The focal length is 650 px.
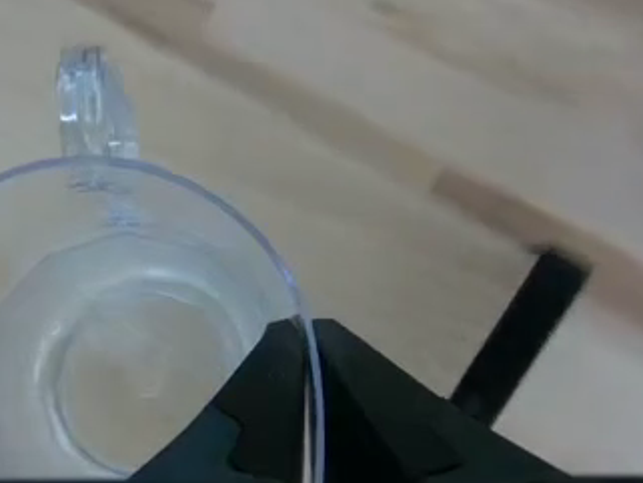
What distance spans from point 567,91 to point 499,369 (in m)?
0.208

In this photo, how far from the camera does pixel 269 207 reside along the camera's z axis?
0.198 m

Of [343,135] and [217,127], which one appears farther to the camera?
[343,135]

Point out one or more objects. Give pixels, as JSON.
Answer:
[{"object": "handle", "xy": [89, 97]}]

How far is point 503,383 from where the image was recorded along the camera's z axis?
0.156 m

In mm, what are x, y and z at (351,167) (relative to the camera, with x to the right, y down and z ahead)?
(8, -22, 195)

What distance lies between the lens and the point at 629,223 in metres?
0.318

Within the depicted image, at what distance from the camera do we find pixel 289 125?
19.8 cm

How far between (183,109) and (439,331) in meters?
0.103

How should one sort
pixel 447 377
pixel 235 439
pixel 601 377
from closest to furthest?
pixel 235 439, pixel 447 377, pixel 601 377

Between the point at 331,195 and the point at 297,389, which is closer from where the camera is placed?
the point at 297,389

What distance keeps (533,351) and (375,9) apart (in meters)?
0.233

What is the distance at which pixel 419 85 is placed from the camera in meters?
0.334

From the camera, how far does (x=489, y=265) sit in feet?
0.614

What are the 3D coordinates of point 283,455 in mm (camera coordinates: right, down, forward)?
(-4, 21, 63)

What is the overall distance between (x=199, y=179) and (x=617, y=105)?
215mm

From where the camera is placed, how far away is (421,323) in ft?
0.620

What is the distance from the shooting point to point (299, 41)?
34.4 centimetres
